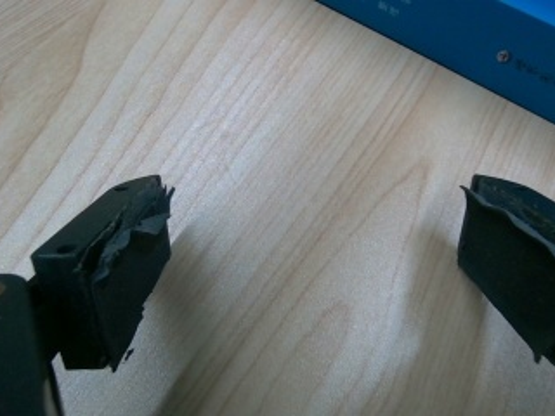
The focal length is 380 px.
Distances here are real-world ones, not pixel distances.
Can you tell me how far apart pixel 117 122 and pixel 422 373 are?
4.43 inches

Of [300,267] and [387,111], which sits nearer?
[300,267]

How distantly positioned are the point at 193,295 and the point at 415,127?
8.3 centimetres

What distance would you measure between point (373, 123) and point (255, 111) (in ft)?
0.123

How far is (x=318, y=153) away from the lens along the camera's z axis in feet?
0.373

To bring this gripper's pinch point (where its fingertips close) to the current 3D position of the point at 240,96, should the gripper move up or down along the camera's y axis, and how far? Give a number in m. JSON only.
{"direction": "up", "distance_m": 0.039}

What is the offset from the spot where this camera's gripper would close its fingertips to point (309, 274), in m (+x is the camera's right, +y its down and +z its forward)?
(-0.005, 0.015, -0.013)

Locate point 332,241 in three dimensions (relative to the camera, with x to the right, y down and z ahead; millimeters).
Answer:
(15, 9, 102)

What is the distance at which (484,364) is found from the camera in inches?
3.47

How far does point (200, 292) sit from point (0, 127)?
0.280 ft

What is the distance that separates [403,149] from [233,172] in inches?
2.04

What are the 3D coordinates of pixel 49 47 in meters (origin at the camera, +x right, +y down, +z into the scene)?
(-0.080, -0.057, 0.134)

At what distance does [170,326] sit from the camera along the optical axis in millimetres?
94

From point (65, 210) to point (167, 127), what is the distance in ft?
0.125

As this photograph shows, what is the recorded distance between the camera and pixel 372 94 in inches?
4.83

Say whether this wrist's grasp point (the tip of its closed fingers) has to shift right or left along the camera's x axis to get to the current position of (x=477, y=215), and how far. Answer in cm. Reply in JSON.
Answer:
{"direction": "right", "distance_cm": 3.0}

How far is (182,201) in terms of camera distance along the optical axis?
0.354 ft

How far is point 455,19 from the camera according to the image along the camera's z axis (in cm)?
11.1

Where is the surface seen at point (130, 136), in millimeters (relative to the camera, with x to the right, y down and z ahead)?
(-45, -22, 118)

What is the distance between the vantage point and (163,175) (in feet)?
0.366

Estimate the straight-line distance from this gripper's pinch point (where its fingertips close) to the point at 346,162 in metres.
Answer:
0.018

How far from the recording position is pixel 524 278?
69 millimetres

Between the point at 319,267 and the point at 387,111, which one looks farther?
the point at 387,111

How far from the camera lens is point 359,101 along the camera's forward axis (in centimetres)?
12.2

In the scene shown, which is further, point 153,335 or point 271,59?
point 271,59
